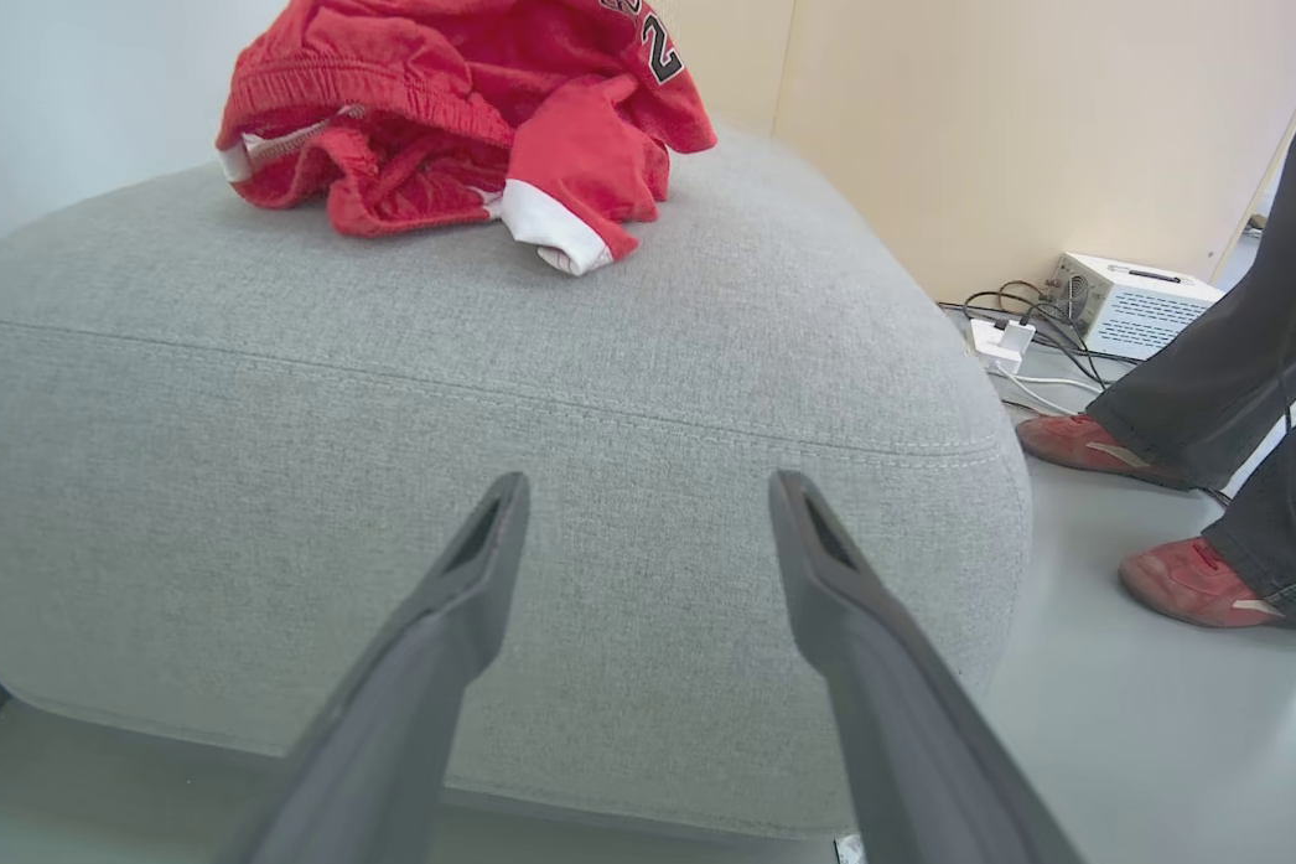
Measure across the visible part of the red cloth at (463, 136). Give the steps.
True size ≈ 24.3 cm
Edge pixels: (218, 136), (714, 136)
Size in pixels = 714 − 218 = 496 px
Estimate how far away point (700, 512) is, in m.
0.225
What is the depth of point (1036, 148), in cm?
126.2
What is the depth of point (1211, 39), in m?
1.131
